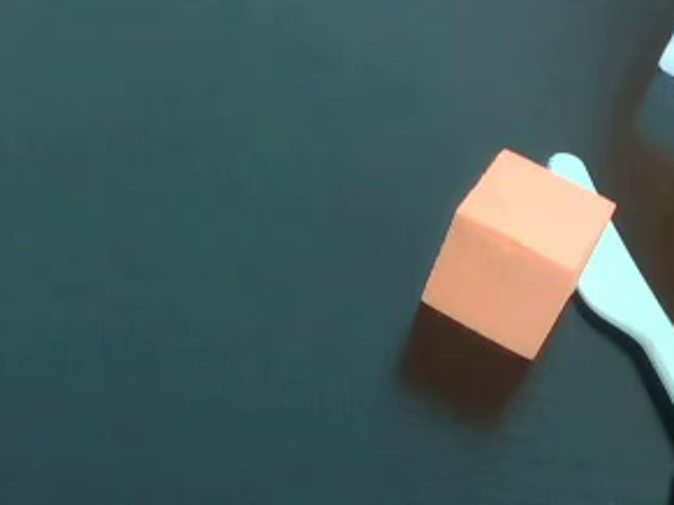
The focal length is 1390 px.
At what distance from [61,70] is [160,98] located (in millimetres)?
35

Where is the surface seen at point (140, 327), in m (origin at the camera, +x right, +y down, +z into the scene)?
(-0.055, 0.021, 0.389)

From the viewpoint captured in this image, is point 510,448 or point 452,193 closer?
point 510,448

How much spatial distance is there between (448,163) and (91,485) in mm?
192

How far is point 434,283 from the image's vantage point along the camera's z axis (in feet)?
1.363

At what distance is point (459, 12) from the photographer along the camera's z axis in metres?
0.562

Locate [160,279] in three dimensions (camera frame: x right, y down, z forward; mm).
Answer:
(-51, 8, 405)

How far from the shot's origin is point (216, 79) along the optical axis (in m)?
0.488

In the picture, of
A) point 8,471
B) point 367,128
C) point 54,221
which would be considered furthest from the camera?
point 367,128

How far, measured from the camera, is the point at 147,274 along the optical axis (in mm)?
406

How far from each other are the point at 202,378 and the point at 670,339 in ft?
0.491

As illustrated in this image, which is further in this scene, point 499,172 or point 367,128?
point 367,128

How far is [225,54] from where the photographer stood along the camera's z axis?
1.643ft

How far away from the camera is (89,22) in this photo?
0.496m

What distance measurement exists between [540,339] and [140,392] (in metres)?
0.119

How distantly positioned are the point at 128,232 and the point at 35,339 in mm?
55

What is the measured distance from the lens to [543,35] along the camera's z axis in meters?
0.563

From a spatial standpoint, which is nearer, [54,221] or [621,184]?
[54,221]

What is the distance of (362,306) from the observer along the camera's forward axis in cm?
41.8

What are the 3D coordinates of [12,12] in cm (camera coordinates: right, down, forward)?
(-11.5, -8.6, 48.9)

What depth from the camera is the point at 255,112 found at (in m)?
0.478

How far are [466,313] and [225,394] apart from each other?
3.24 inches

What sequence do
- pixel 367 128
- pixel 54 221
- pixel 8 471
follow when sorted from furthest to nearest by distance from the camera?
pixel 367 128 → pixel 54 221 → pixel 8 471
